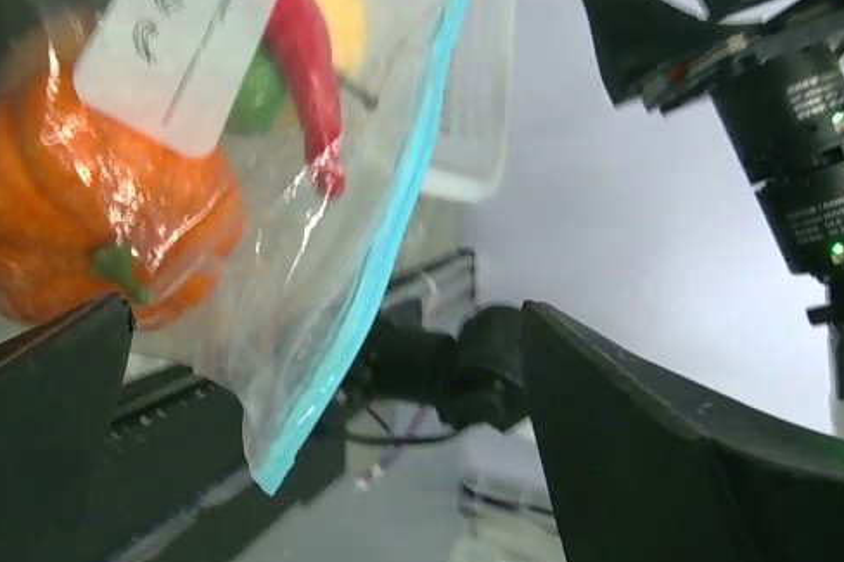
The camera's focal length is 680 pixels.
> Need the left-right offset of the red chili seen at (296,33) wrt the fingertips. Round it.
0.01 m left.
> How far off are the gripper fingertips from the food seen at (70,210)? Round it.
Approx. 0.07 m.
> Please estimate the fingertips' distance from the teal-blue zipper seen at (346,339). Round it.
Approx. 0.06 m.
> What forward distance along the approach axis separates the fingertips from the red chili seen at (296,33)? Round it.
Approx. 0.09 m.
